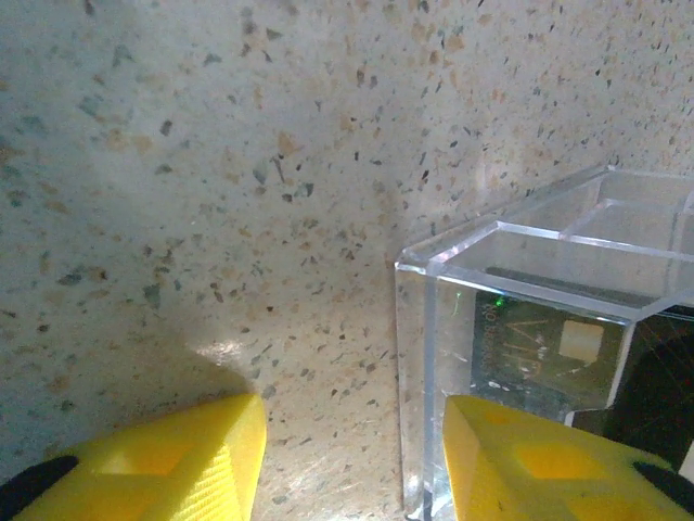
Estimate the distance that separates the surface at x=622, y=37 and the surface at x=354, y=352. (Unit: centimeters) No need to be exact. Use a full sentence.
The surface at x=354, y=352 lies at a distance from the surface at x=622, y=37 of about 12 cm.
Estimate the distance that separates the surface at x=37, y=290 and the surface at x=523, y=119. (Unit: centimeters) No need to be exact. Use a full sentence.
The surface at x=523, y=119 lies at a distance from the surface at x=37, y=290 of about 11 cm.
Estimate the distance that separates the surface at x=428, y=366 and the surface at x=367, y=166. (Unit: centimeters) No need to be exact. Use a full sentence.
The surface at x=367, y=166 lies at a distance from the surface at x=428, y=366 of about 6 cm.
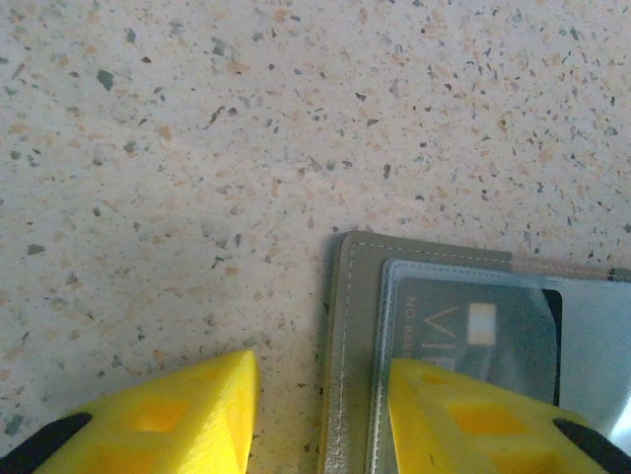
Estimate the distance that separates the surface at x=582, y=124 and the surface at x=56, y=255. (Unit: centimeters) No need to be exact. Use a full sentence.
The surface at x=56, y=255 lies at a distance from the surface at x=582, y=124 of about 17 cm.
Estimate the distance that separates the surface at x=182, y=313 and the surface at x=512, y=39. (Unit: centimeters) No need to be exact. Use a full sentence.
The surface at x=512, y=39 lies at a distance from the surface at x=182, y=313 of about 13 cm.
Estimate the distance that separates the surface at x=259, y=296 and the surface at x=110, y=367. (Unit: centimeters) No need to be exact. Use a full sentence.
The surface at x=110, y=367 lies at a distance from the surface at x=259, y=296 of about 4 cm.
